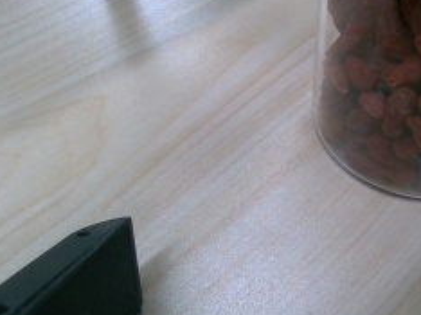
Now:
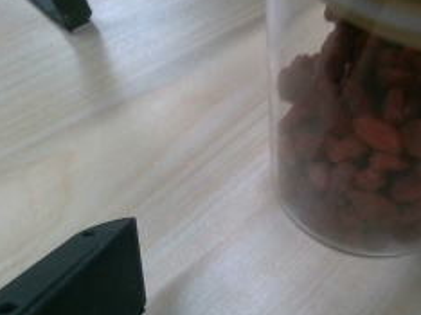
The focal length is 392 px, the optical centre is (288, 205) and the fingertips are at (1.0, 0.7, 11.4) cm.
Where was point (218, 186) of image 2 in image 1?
[258, 129]
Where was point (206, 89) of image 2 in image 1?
[241, 32]
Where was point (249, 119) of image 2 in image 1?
[288, 62]
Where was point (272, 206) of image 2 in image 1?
[315, 148]
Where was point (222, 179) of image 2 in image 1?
[261, 121]
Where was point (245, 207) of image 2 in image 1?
[287, 150]
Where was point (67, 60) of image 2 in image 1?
[95, 5]
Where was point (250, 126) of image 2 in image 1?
[290, 69]
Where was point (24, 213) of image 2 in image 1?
[58, 155]
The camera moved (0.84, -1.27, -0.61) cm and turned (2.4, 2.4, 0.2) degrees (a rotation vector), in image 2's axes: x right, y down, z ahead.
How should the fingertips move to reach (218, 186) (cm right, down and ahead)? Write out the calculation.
Match in image 1: (258, 129)
Lens distortion: small
Corrected for the turn = (258, 129) rotated by (-2.4, -2.4, -0.2) degrees = (241, 146)
Parallax in y = 146 - 186 = -40 px
Pixels from centre = 146 - 205 = -59 px
Depth = (focal length * move down - pixels from centre * move ahead) / parallax = (392 * (-1.27) - (-59) * (-0.61)) / (-40) = (-497.84 - 35.99) / (-40) = -533.83 / (-40) = 13.3 cm
Right of the camera = (x - centre x) * depth / focal length = (218 - 288) * 13.3 / 392 = -2.4 cm
Down from the camera = (y - centre y) * depth / focal length = (186 - 205) * 13.3 / 392 = -0.6 cm
From the fingertips = (right, down, depth) - fingertips = (-2.4, -0.6, 13.3) - (1.0, 0.7, 11.4) = (-3.4, -1.3, 1.9) cm
Would closing now pinch that exact spot? no
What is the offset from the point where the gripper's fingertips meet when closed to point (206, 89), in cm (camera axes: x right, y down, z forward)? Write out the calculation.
Match in image 1: (241, 32)
Lens distortion: small
Corrected for the turn = (241, 32) rotated by (-2.4, -2.4, -0.2) degrees = (225, 51)
Parallax in y = 51 - 89 = -38 px
Pixels from centre = 51 - 205 = -154 px
Depth = (focal length * move down - pixels from centre * move ahead) / parallax = (392 * (-1.27) - (-154) * (-0.61)) / (-38) = (-497.84 - 93.94) / (-38) = -591.78 / (-38) = 15.6 cm
Right of the camera = (x - centre x) * depth / focal length = (206 - 288) * 15.6 / 392 = -3.3 cm
Down from the camera = (y - centre y) * depth / focal length = (89 - 205) * 15.6 / 392 = -4.6 cm
From the fingertips = (right, down, depth) - fingertips = (-3.3, -4.6, 15.6) - (1.0, 0.7, 11.4) = (-4.3, -5.3, 4.2) cm
Would closing now pinch that exact spot? no
